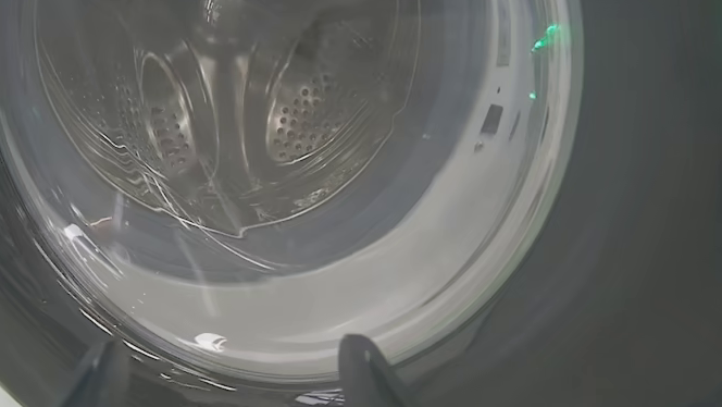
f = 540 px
In camera coordinates, the point at column 361, row 224 has a depth of 428 mm.
The z-distance from the camera to the point at column 300, row 195 is 430 mm.
The point at column 306, row 238 sits 432 mm from the camera.
From the look of it, the point at column 254, row 77 is 400 mm from the camera.
The vector from the point at column 300, row 195 to the point at column 254, row 77 has a length of 96 mm.
